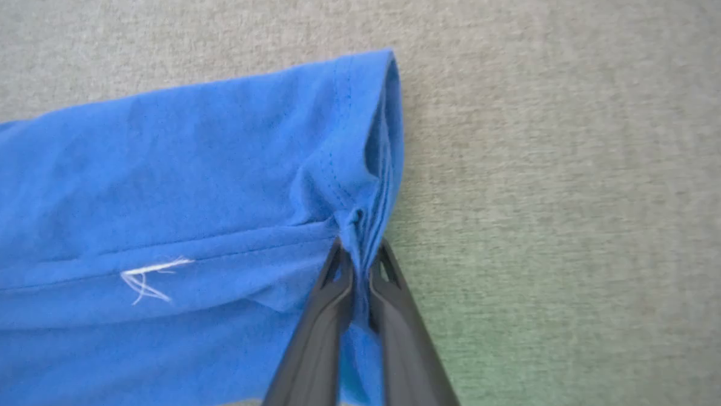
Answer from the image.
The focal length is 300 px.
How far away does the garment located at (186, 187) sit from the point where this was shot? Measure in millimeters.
104

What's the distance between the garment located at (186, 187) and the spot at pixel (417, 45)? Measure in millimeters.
102

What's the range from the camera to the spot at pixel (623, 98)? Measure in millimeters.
108

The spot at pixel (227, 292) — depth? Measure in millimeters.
97

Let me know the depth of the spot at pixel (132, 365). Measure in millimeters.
101

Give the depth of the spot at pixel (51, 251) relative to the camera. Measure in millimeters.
105

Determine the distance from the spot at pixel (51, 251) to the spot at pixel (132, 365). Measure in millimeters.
52

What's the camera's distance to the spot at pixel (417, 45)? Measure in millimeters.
117

